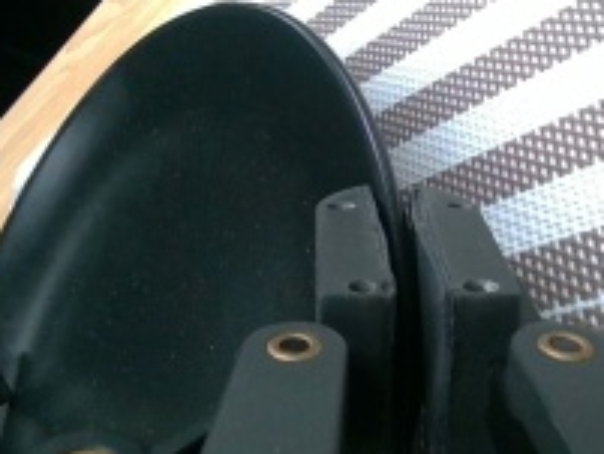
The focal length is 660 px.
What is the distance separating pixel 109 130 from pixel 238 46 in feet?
0.239

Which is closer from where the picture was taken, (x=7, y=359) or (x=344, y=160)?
(x=344, y=160)

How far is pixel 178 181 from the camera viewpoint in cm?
20.8

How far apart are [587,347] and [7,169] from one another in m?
0.429

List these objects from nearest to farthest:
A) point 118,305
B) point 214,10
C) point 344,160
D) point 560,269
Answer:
1. point 560,269
2. point 344,160
3. point 214,10
4. point 118,305

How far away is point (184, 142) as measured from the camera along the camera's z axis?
21.0cm

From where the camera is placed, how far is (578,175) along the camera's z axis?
0.113 m

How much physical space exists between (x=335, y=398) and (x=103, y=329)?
0.169 m

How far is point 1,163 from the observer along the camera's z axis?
44.8cm

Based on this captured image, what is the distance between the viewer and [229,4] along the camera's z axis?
0.583ft

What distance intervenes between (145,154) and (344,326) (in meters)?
0.162

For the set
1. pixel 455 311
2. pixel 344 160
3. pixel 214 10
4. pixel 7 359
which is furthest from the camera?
pixel 7 359

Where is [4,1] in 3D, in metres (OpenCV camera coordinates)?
(-0.556, -0.424, 1.239)

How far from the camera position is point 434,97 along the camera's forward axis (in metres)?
0.146

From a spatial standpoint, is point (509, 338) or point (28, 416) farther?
point (28, 416)

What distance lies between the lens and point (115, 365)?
20.6cm

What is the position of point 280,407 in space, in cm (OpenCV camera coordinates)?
(-0.2, 1.7, 6.2)

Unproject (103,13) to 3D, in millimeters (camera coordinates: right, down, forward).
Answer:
(-109, -119, 364)

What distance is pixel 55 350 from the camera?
230mm

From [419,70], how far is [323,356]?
0.331 feet

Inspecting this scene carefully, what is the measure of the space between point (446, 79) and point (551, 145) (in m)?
0.034

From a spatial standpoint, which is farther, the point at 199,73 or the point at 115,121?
the point at 115,121

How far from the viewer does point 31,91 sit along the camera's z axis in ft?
1.448
